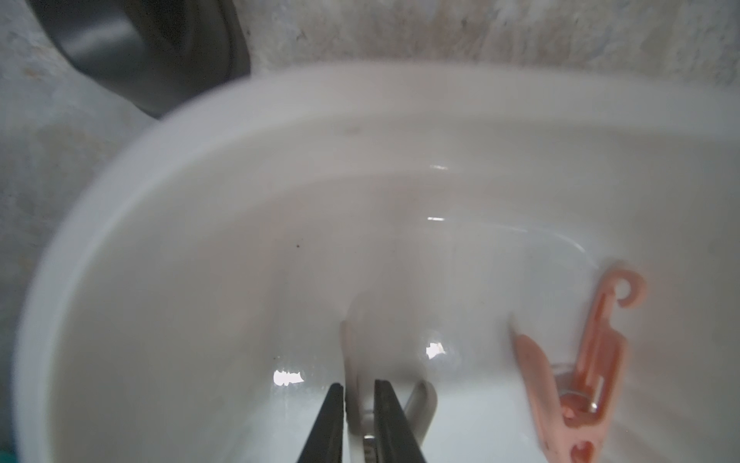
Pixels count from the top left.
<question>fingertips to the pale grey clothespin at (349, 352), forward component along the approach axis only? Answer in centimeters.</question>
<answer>1.2 centimeters.</answer>
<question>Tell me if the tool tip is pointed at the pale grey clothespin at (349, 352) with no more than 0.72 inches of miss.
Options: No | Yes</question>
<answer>Yes</answer>
